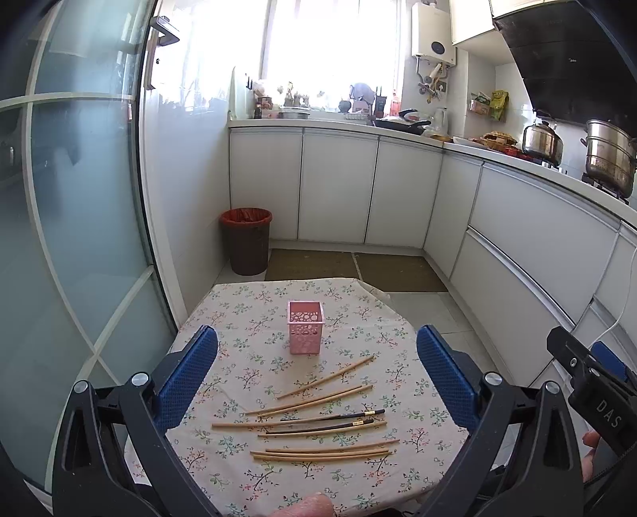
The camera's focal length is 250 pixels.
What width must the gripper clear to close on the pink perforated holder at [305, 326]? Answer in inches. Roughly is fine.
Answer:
Approx. 3 in
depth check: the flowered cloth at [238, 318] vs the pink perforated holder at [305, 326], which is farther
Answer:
The flowered cloth
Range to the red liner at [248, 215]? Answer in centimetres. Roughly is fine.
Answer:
Approx. 130 cm
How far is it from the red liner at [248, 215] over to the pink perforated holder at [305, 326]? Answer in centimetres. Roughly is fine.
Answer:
Approx. 96 cm
